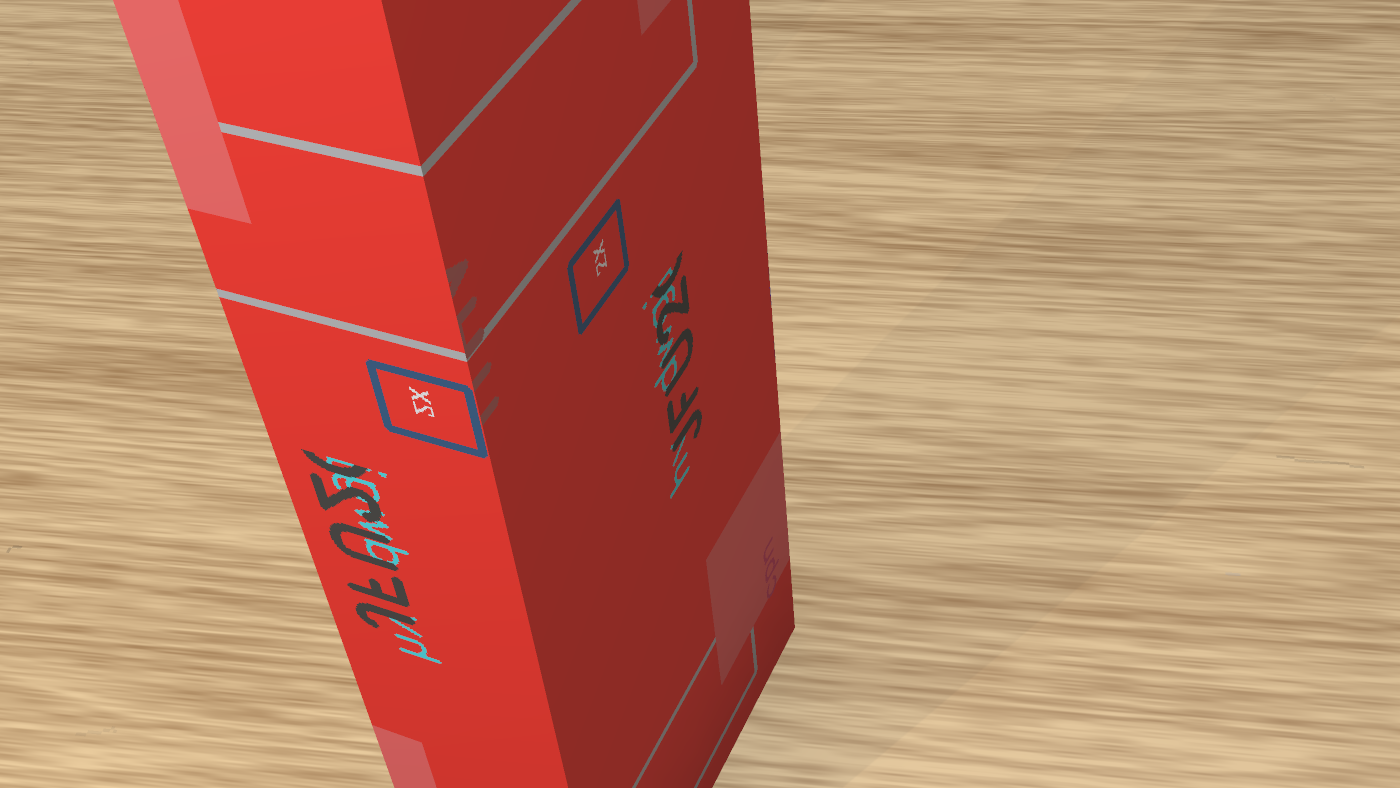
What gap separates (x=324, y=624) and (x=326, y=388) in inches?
6.36

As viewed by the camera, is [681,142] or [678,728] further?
[678,728]

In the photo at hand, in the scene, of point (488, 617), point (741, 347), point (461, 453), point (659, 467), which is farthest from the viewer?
point (741, 347)

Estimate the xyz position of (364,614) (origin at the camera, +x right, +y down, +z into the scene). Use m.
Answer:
(-0.049, 0.032, 0.257)

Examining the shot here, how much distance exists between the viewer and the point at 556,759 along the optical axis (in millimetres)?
262

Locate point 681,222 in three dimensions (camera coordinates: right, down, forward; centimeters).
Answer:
(-0.3, -2.5, 25.5)

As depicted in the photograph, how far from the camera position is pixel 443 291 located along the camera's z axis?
0.199 m

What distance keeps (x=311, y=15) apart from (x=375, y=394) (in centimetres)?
5.6

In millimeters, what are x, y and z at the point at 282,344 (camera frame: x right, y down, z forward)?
(-52, -6, 220)

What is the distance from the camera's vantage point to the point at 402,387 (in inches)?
8.46

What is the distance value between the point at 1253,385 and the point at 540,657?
218mm

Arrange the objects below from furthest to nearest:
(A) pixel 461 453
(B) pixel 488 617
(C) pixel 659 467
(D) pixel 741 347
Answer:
(D) pixel 741 347
(C) pixel 659 467
(B) pixel 488 617
(A) pixel 461 453

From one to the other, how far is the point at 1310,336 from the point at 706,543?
18.5cm

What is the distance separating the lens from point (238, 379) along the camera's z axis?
43.1 centimetres

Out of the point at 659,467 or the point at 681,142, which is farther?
the point at 659,467

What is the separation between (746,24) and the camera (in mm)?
260

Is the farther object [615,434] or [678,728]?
[678,728]

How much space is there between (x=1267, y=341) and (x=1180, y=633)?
0.301ft

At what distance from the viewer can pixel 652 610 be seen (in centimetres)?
28.2

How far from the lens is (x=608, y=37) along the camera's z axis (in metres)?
0.220

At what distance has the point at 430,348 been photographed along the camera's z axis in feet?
0.679

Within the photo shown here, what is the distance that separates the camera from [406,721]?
10.81 inches

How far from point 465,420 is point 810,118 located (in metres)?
0.295
